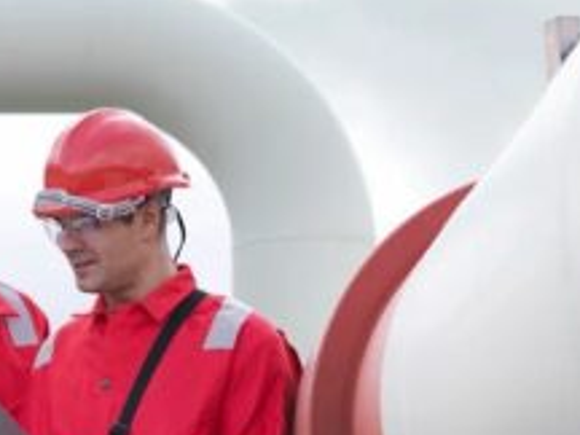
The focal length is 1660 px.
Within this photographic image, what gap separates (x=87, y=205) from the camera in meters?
2.16

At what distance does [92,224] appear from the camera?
2.18 m

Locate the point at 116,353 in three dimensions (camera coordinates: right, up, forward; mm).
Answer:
(-224, -176, 2148)

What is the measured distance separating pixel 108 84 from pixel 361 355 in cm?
335

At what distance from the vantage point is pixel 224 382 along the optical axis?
2082 mm

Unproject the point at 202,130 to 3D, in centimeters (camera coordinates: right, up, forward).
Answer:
(-27, 27, 508)

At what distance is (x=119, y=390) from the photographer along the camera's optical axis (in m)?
2.12

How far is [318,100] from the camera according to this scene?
510 cm

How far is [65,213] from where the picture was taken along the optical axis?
218 centimetres

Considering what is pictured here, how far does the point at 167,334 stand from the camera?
2.12 meters

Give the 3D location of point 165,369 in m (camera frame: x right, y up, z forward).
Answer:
(-0.16, -0.19, 2.09)

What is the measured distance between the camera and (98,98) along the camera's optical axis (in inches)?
202

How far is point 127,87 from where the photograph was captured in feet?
16.6
